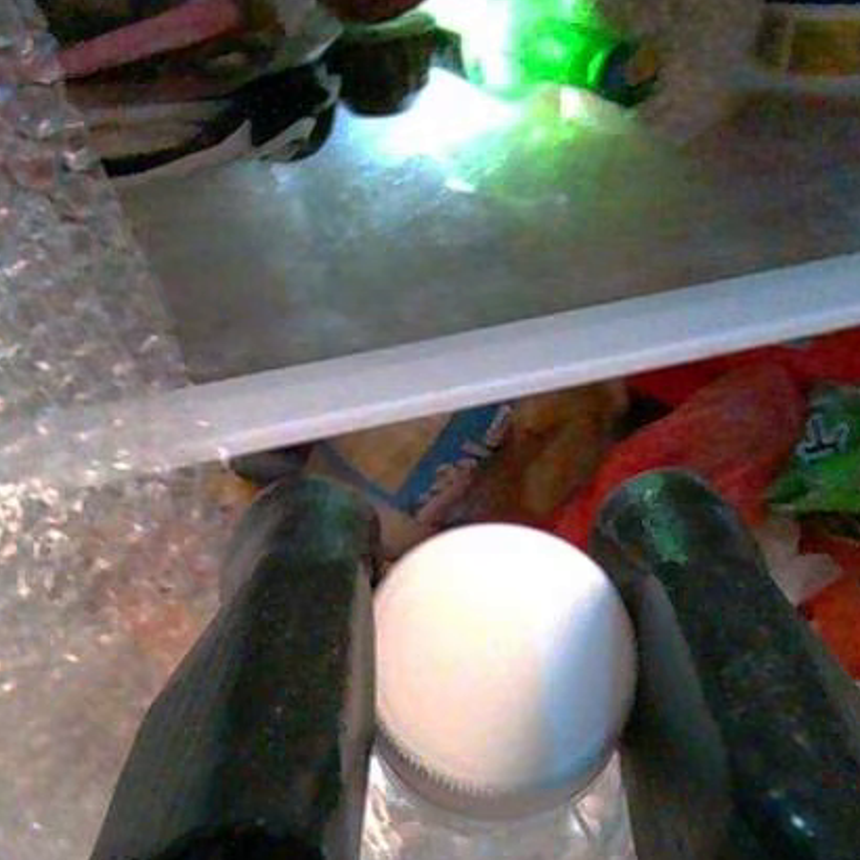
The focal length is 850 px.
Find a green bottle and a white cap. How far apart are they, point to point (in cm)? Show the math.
Green bottle: pixel (519, 36), depth ≈ 45.2 cm
White cap: pixel (506, 634), depth ≈ 7.9 cm
Offset in the image plane ≈ 25.5 cm
Depth offset = 45.2 − 7.9 = 37.3 cm
Distance = √(offset in the image plane² + depth offset²) = √(25.5² + 37.3²) = 45.2 cm
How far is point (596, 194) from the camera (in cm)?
38.2
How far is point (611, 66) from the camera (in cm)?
41.3
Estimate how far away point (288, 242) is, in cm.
37.1
